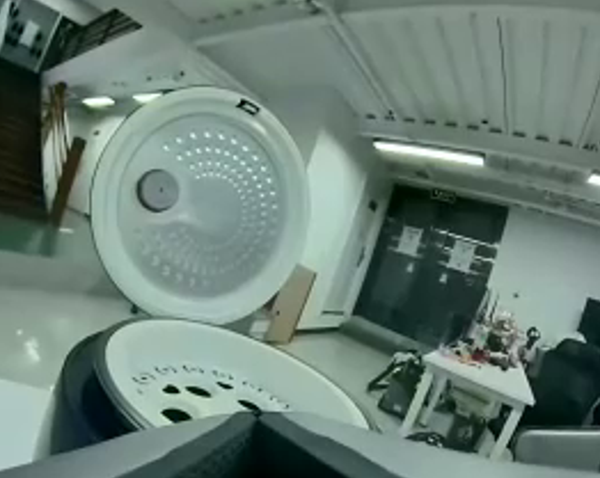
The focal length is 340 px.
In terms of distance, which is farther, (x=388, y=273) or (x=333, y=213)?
(x=388, y=273)

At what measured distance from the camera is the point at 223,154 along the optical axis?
378 millimetres

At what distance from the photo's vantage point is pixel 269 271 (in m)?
0.436

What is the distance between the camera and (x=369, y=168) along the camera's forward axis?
181.72 inches

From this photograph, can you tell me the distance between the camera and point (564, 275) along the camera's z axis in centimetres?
415.2

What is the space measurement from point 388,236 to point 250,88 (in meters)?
2.971

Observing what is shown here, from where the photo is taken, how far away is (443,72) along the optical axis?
278.1 cm

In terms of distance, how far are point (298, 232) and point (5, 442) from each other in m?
0.465

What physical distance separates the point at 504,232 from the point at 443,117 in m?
2.094

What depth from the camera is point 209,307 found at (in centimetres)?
38.6

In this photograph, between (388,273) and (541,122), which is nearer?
(541,122)

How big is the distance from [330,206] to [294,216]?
3.673 m

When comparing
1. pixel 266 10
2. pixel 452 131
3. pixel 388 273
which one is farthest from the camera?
pixel 388 273

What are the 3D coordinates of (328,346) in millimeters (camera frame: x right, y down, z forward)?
(372, 1342, 4225)

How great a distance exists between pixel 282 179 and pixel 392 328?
16.582 feet

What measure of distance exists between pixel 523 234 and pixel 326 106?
10.727 ft

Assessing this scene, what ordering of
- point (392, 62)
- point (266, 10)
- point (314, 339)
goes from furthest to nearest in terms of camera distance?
point (314, 339) → point (392, 62) → point (266, 10)

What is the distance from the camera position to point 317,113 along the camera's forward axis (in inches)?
143.79

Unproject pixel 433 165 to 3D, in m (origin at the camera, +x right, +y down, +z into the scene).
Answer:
(1.865, -1.012, 4.679)

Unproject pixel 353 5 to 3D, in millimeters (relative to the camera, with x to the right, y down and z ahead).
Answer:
(400, -1590, 2120)

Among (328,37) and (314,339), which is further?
(314,339)

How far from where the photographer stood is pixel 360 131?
412.2cm

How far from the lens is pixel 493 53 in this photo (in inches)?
90.82
